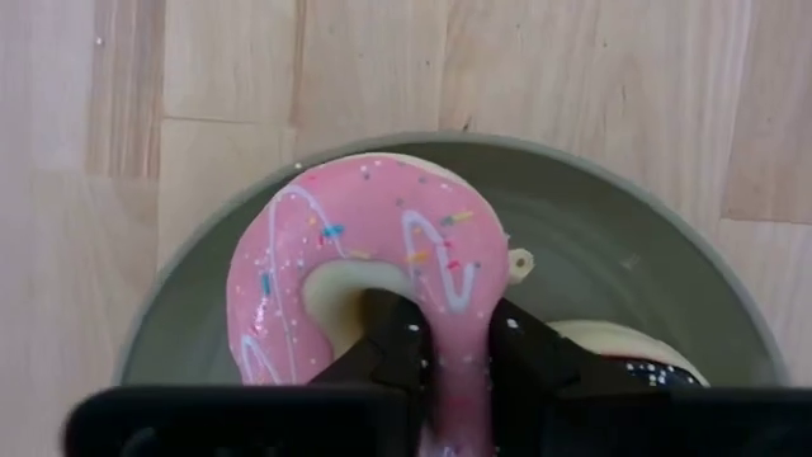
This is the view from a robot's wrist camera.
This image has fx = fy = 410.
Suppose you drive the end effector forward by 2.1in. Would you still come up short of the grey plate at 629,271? No
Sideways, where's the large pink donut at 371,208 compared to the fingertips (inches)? 0.7in left
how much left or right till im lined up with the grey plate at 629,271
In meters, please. 0.060m right
